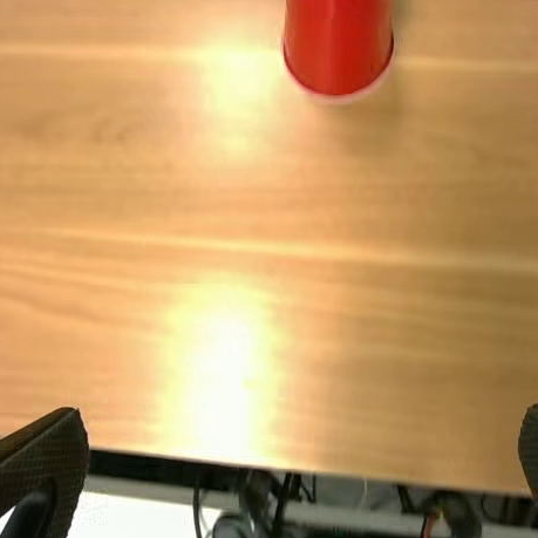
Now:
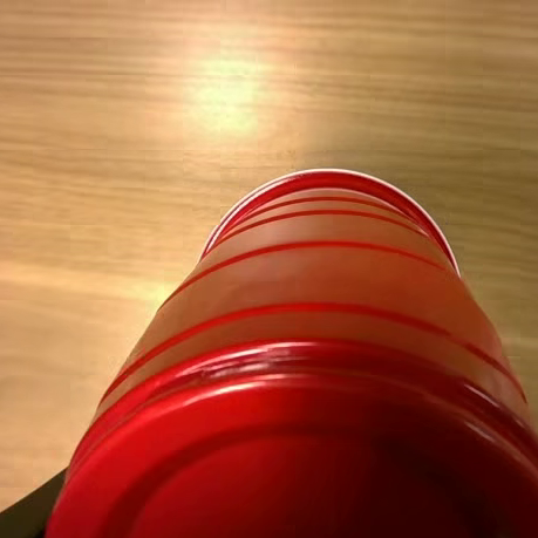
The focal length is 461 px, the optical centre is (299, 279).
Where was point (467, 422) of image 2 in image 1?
on the gripper
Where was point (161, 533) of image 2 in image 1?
out of view
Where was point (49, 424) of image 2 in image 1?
[165, 150]
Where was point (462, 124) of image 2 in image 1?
out of view
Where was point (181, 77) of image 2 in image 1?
out of view
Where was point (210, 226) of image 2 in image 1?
[271, 12]
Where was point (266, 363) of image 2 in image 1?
out of view
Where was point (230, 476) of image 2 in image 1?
out of view
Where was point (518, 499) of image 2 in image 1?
on the gripper
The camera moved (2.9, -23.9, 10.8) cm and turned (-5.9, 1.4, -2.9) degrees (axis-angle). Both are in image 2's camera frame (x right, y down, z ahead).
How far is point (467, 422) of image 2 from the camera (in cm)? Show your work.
Match in image 1: it moves with the camera, so can't triangulate
Depth by eye ≈ 5.6 cm
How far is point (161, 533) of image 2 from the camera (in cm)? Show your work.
Match in image 1: out of view, so can't triangulate
Depth by eye ≈ 6.0 cm
